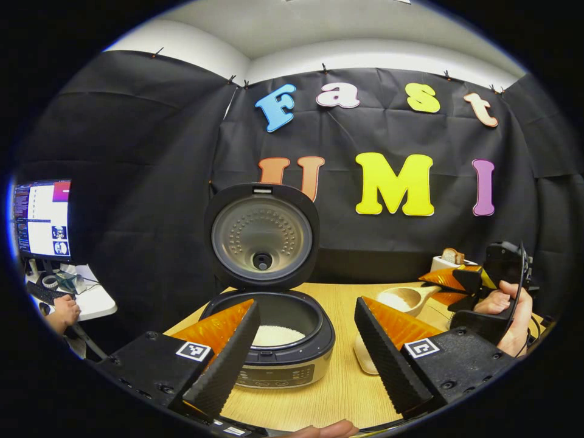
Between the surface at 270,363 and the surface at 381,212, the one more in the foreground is the surface at 270,363.
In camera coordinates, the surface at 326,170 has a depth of 81.7 cm.
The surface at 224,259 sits 35.9 cm from the camera.
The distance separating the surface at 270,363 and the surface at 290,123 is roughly 103.6 cm.
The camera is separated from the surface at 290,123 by 88.4 cm.
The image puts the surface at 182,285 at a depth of 80.2 cm.
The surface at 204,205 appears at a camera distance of 92.2 cm.
